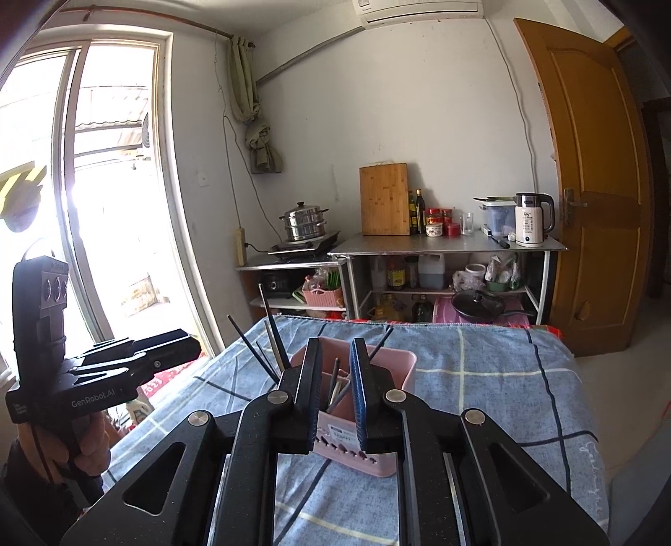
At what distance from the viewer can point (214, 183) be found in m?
1.335

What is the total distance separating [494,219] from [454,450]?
1368 millimetres

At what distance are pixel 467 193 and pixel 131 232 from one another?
3976mm

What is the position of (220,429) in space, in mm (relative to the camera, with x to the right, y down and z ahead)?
(-36, 47, 67)

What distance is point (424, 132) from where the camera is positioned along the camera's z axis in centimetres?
127.2

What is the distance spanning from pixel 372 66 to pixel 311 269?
1.382 meters

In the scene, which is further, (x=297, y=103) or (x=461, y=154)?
(x=297, y=103)

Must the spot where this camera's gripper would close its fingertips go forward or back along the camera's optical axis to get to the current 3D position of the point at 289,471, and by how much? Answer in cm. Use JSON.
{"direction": "forward", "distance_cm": 14.3}

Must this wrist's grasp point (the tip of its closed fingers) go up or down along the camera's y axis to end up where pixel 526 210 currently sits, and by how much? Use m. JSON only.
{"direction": "up", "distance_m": 0.344}

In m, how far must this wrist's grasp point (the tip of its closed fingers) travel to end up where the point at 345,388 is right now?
0.160

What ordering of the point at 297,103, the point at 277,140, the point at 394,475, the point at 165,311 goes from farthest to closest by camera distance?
1. the point at 165,311
2. the point at 277,140
3. the point at 297,103
4. the point at 394,475

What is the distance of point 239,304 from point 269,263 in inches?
14.10

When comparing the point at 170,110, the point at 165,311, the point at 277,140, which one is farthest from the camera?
the point at 165,311

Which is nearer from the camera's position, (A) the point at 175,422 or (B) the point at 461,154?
(A) the point at 175,422

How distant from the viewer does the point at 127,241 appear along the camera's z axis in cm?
278.4

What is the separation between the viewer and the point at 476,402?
1.047 ft

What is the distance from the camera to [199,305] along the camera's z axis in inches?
54.26

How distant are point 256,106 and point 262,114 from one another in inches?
7.08

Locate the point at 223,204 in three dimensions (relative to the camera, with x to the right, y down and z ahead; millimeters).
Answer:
(-664, -469, 1412)

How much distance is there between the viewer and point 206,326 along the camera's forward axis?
4.693 ft

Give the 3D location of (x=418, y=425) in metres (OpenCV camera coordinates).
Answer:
(0.025, 0.042, 0.064)

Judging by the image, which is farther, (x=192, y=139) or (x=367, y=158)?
(x=367, y=158)

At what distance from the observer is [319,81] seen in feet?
4.471

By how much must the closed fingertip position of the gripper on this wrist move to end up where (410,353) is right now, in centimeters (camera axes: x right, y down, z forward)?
(8.5, 4.3, 14.5)

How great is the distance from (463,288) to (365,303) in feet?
1.878

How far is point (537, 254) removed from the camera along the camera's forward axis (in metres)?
1.111

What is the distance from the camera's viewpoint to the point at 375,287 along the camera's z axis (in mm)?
1577
